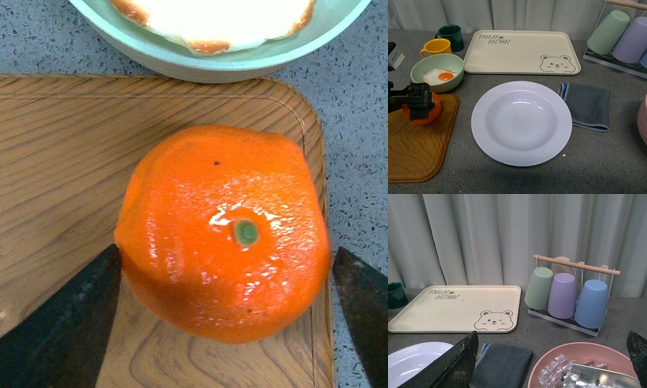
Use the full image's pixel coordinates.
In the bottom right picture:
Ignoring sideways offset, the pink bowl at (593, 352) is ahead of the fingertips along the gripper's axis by 171 mm.
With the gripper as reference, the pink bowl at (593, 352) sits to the right.
